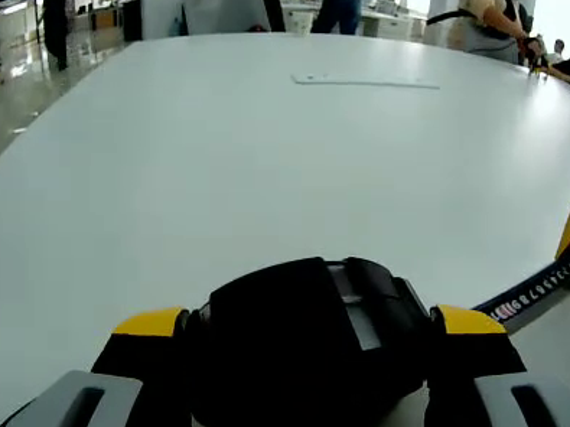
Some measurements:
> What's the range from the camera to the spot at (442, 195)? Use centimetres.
~25.9 centimetres
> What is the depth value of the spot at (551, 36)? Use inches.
~111.6 inches
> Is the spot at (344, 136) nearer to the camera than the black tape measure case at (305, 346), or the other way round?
The black tape measure case at (305, 346)
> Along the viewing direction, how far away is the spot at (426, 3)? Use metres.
~4.279 metres
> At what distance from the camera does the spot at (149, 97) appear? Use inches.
~17.1 inches
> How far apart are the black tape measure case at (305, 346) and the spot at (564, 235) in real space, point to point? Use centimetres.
~23.5 centimetres
